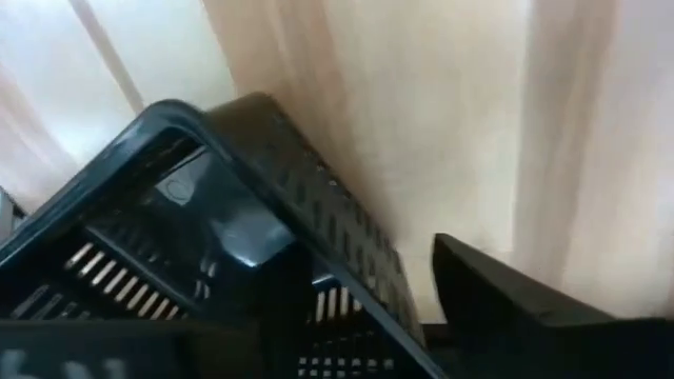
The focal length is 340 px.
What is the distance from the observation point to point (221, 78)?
0.121 metres

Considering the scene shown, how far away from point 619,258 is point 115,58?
8.47 inches

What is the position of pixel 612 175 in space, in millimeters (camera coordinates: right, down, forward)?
(97, -6, 121)

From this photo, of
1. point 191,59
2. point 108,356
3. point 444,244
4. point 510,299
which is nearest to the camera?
point 108,356

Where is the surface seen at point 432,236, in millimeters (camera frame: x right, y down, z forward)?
(40, 20, 150)

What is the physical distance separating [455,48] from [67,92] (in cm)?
14.7

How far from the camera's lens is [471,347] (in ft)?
0.263

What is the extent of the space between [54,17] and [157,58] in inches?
1.43

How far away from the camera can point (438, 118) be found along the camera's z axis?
0.119 m

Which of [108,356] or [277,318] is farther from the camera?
[277,318]

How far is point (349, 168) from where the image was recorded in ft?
0.447

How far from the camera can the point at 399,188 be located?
138 millimetres

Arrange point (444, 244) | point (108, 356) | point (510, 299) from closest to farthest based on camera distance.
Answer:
point (108, 356) < point (510, 299) < point (444, 244)

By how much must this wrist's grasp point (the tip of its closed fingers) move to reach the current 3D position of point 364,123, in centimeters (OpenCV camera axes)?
(-0.2, -4.3, 1.4)

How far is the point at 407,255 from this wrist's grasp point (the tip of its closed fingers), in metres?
0.056

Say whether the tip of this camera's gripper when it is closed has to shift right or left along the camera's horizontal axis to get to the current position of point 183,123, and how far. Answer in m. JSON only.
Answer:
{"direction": "left", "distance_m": 0.042}

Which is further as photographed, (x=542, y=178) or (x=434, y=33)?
(x=542, y=178)

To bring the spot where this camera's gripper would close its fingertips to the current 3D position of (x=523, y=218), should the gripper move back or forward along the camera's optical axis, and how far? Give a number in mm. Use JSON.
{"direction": "forward", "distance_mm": 29}

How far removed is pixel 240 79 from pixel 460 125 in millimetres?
79

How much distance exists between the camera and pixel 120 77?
0.127 m

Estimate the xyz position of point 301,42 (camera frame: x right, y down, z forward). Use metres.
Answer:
(-0.013, -0.048, 0.110)

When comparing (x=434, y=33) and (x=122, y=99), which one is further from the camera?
(x=122, y=99)

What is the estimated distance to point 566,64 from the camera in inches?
4.04

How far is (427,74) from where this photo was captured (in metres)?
0.110

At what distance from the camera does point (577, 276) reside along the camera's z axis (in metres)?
0.152

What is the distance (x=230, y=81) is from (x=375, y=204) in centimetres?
7.4

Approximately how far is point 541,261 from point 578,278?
2.0 centimetres
